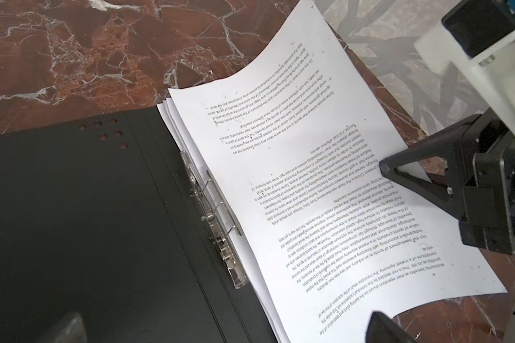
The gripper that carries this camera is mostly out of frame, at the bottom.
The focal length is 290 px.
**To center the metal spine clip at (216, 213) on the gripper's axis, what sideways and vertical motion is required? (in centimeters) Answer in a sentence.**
In the end effector's frame, pointing the fingers straight at the metal spine clip at (216, 213) calls for a shift of 0.6 centimeters left and 7.7 centimeters down.

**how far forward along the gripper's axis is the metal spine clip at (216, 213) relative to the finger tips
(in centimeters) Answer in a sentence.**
The fingertips would draw even with the metal spine clip at (216, 213) after a forward move of 17.1 centimeters.

